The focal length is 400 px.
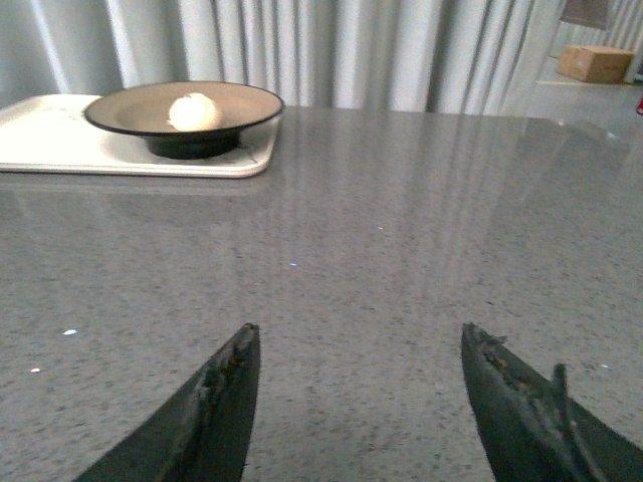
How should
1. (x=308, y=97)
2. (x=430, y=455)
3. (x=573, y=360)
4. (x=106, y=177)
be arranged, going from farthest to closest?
(x=308, y=97), (x=106, y=177), (x=573, y=360), (x=430, y=455)

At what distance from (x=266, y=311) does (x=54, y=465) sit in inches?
5.05

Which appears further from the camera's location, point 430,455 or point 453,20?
point 453,20

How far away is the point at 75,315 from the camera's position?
9.70 inches

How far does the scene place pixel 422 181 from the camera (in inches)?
17.45

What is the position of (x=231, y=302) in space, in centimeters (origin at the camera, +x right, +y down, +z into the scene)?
(-5.9, 3.7, 26.2)

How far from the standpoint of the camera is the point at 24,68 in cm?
69.4

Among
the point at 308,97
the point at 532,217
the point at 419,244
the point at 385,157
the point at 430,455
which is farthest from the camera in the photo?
the point at 308,97

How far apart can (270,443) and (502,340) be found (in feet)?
0.492

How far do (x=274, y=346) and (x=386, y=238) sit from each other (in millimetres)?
150

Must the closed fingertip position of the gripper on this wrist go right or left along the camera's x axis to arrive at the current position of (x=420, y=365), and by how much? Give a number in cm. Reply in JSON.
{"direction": "right", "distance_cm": 4.7}

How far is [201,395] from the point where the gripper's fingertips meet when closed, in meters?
0.041

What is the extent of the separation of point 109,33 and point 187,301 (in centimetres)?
62.0

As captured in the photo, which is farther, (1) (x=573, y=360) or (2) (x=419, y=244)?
(2) (x=419, y=244)

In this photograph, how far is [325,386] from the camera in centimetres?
20.9

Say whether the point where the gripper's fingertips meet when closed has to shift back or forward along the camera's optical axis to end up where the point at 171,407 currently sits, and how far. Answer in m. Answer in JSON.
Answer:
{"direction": "back", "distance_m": 0.030}

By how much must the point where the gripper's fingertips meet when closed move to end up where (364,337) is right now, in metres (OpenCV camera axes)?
(0.018, 0.033, 0.140)

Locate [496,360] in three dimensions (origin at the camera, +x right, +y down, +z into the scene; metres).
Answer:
(0.036, 0.024, 0.081)

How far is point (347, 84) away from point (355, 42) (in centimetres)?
6.6

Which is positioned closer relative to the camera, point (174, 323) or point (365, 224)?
point (174, 323)

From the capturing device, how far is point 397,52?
0.646 metres

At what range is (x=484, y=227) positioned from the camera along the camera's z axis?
1.182 ft

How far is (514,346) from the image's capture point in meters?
0.238

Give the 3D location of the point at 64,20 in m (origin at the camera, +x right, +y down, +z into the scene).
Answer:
(-0.405, -0.355, 0.625)

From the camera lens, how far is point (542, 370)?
8.80 inches

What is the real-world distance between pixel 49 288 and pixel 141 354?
3.88 inches

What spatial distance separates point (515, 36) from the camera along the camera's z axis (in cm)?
60.4
